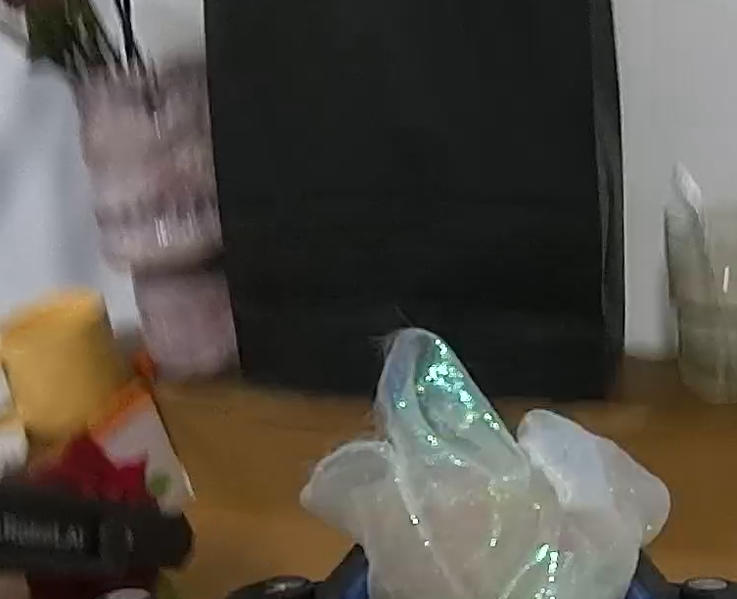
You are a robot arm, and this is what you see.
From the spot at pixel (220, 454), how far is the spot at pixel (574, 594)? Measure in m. 0.301
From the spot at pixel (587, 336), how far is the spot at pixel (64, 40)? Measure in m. 0.435
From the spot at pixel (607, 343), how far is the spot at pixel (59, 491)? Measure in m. 0.339
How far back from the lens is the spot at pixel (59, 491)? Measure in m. 0.140
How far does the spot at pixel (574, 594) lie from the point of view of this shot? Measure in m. 0.109
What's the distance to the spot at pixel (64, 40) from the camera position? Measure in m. 0.499
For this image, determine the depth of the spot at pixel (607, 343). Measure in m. 0.409
